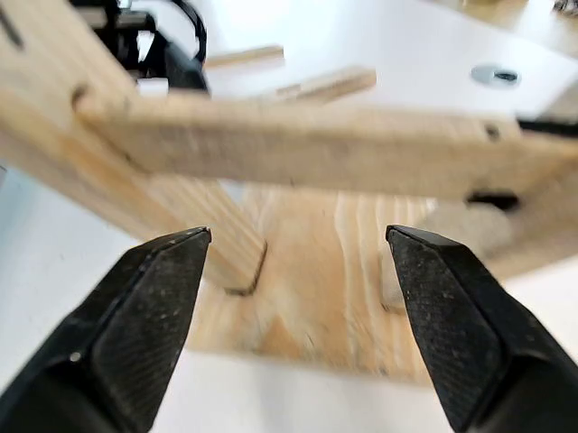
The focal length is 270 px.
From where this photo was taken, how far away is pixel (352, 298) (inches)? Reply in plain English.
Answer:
It's 6.9 inches away.
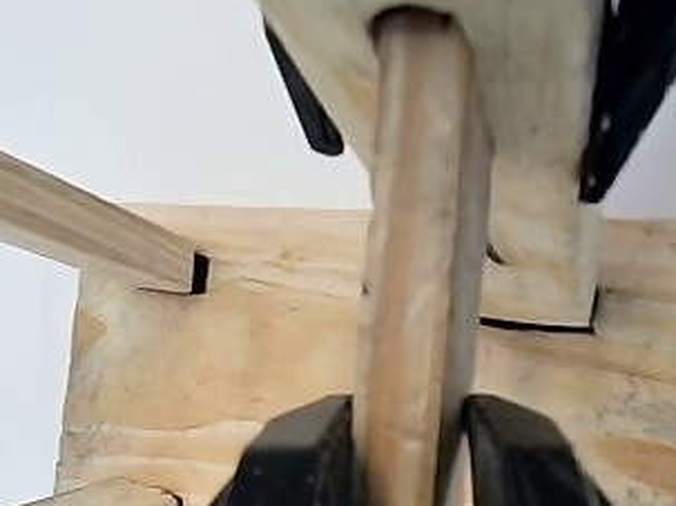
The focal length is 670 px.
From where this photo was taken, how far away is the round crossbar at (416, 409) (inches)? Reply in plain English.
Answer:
It's 3.1 inches away.
